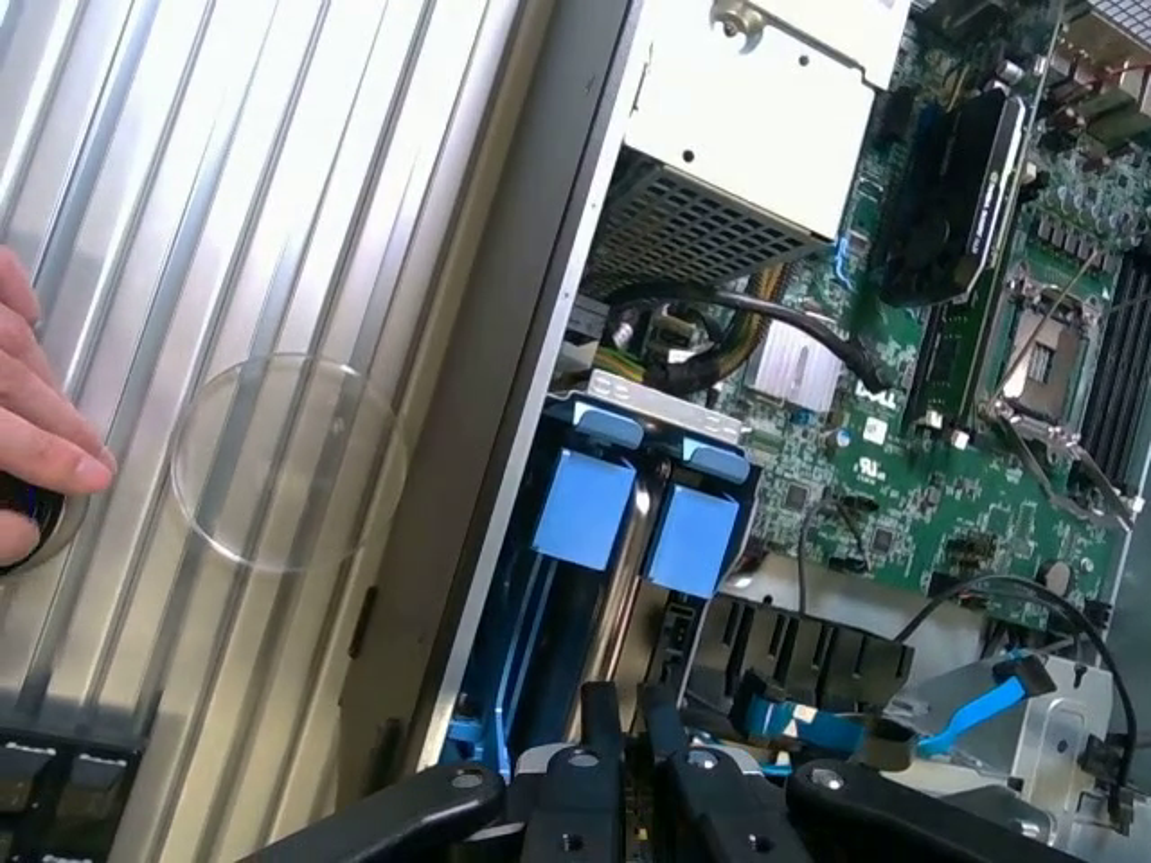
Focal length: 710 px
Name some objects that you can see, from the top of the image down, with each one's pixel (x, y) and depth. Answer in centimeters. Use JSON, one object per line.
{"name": "clear plastic disc", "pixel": [281, 462], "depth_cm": 30.7}
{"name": "green circuit board", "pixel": [945, 507], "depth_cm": 38.5}

